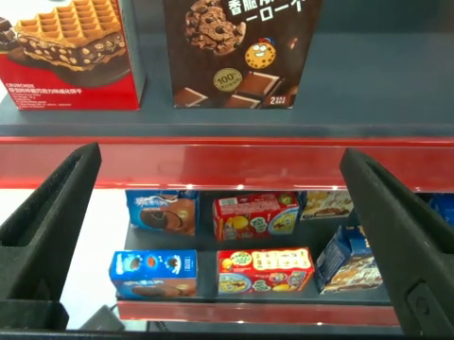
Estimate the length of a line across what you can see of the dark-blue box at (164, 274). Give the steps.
Real size: about 13.1 cm
Edges: (110, 274), (196, 274)
Size in pixels = 196 - 110 = 86 px
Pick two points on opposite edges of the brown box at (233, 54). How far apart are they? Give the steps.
Real size: about 8.9 cm
Edges: (169, 54), (305, 54)
Size in pixels = 305 - 169 = 136 px
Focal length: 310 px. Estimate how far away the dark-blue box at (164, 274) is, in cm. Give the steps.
Depth = focal length * real size / size in pixels = 310 * 13.1 / 86 = 47.2 cm
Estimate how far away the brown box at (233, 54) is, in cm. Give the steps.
Depth = focal length * real size / size in pixels = 310 * 8.9 / 136 = 20.3 cm
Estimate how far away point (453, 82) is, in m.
0.258
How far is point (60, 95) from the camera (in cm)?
22.8
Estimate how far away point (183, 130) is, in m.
0.233
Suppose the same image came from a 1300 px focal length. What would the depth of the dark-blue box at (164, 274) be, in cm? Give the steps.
Depth = focal length * real size / size in pixels = 1300 * 13.1 / 86 = 198.0 cm
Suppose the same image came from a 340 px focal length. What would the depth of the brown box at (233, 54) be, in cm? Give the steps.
Depth = focal length * real size / size in pixels = 340 * 8.9 / 136 = 22.2 cm
